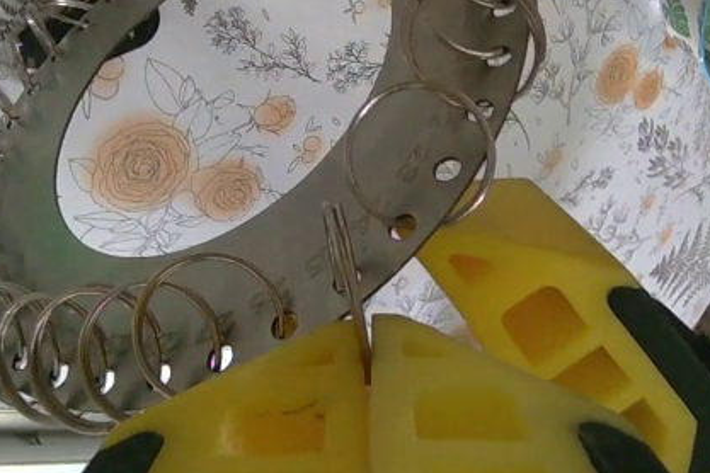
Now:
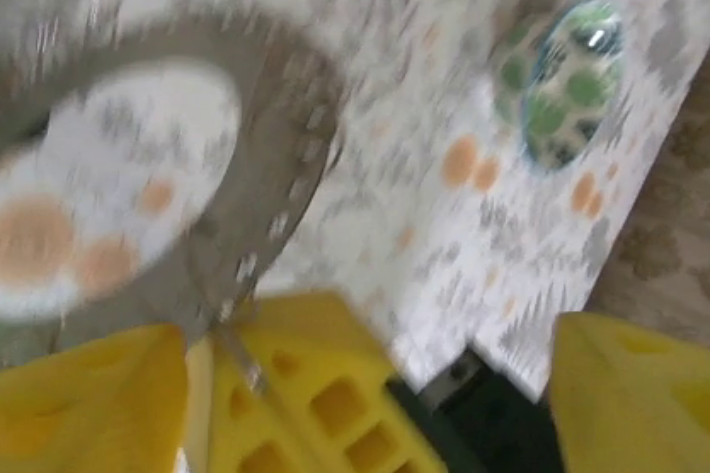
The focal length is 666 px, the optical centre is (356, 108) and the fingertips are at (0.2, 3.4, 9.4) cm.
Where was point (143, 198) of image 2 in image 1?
[262, 115]
